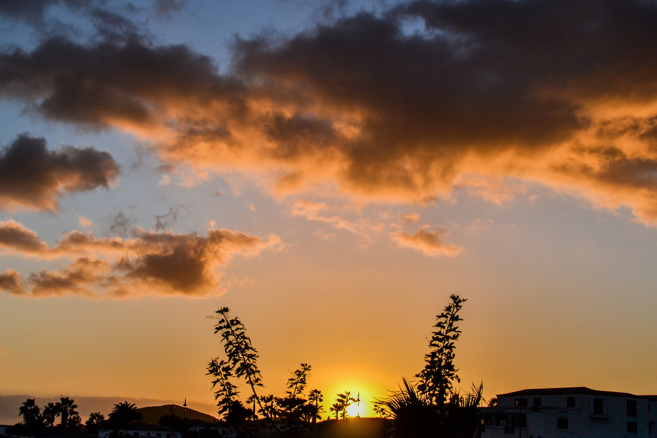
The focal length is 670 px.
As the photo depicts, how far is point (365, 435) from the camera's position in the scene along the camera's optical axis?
1379 centimetres

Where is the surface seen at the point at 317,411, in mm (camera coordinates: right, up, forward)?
(-211, -3800, 13148)

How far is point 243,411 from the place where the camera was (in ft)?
39.1

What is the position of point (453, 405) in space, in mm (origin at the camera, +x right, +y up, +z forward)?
(2249, -3361, 11986)

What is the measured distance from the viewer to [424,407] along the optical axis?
1187 centimetres

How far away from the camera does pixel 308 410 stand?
1290 cm

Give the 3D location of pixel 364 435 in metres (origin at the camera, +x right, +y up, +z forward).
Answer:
(0.74, -4.48, 13.78)

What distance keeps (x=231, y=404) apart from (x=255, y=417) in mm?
650

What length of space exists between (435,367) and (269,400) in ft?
10.0

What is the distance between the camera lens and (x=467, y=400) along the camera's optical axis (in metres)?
12.2

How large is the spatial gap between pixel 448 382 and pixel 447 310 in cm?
129

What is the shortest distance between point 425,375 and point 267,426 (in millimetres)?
3279

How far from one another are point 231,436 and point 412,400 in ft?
17.8

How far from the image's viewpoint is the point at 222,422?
472 inches

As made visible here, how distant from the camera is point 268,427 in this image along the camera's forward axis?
12786 millimetres

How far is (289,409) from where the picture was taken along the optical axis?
1245 cm

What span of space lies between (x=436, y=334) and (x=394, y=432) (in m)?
2.03

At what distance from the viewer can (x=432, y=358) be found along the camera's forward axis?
1168 cm
